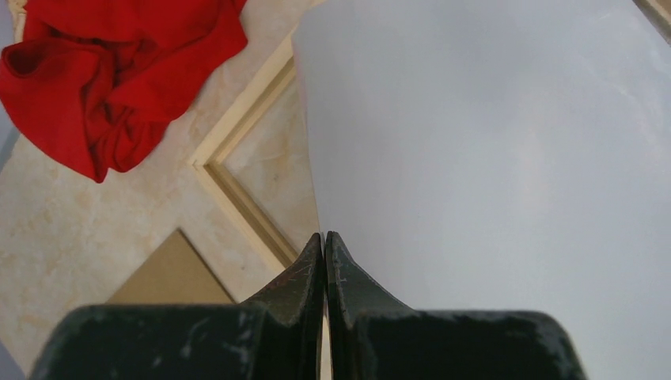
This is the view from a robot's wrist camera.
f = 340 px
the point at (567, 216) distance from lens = 23.5 cm
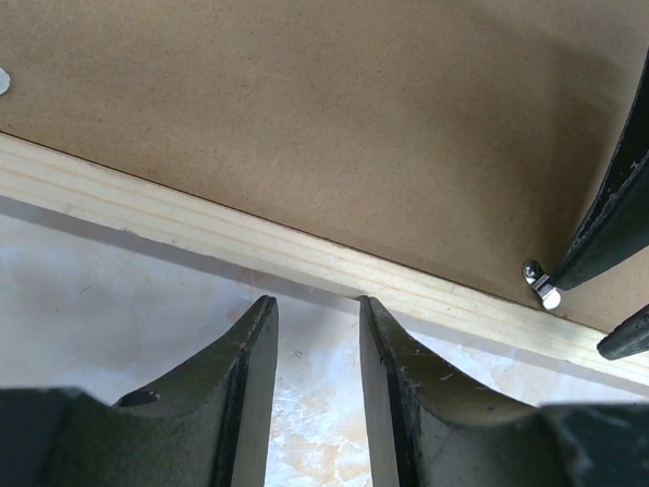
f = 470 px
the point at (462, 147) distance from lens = 16.3 cm
